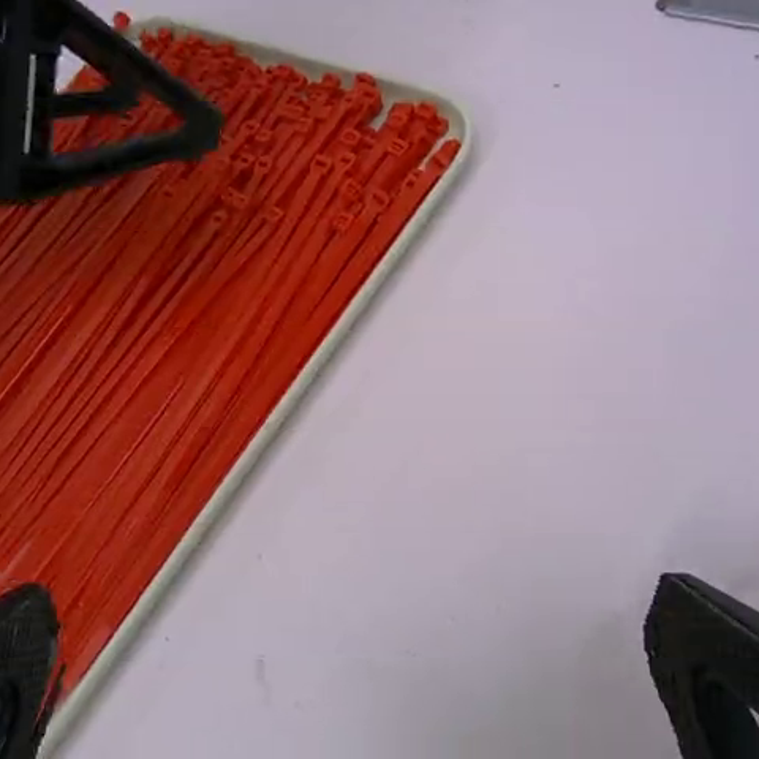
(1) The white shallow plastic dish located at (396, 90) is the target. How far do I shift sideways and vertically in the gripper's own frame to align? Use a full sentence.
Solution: It's 0.8 in right and 2.8 in up in the gripper's frame.
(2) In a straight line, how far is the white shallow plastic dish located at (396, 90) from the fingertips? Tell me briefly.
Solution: Estimated at 11.2 in.
